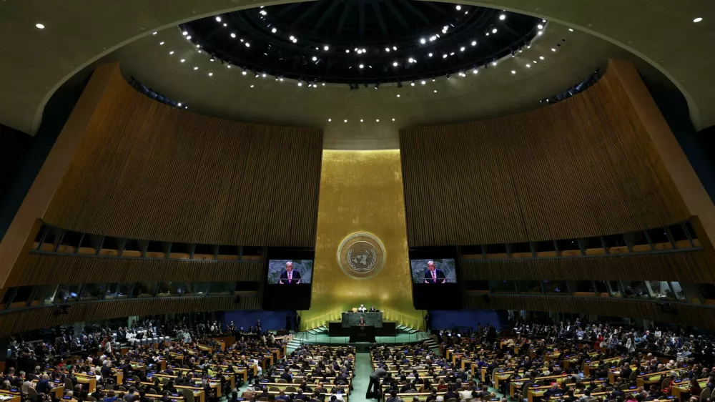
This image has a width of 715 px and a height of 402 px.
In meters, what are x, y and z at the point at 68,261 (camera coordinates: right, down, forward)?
(-9.80, 2.05, 15.05)

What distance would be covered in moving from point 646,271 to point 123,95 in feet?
63.3

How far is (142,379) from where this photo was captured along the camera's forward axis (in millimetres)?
12297

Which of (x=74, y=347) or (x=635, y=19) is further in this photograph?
(x=74, y=347)

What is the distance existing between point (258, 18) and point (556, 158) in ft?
43.0

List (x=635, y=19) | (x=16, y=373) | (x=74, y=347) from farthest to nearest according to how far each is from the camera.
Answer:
(x=74, y=347) → (x=16, y=373) → (x=635, y=19)

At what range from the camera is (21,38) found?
9.74 metres

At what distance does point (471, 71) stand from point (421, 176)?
585 cm

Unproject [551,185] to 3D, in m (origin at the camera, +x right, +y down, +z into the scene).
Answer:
(8.17, -0.65, 18.69)

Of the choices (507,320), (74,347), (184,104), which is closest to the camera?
(74,347)

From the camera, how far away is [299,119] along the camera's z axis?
22281mm

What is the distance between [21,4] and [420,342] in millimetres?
18953

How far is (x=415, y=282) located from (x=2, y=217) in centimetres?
1621

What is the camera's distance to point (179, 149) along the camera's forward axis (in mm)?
18703

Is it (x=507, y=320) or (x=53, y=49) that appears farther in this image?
(x=507, y=320)

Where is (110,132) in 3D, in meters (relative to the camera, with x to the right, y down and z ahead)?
(-8.61, -2.38, 15.48)

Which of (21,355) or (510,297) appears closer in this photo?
(21,355)

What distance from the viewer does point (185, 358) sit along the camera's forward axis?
14.9 m

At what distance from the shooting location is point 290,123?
74.2 feet

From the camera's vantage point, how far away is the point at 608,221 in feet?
54.3

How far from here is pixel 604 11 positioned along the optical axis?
30.3 ft

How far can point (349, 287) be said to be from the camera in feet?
84.4

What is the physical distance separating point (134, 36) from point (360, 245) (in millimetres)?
17799
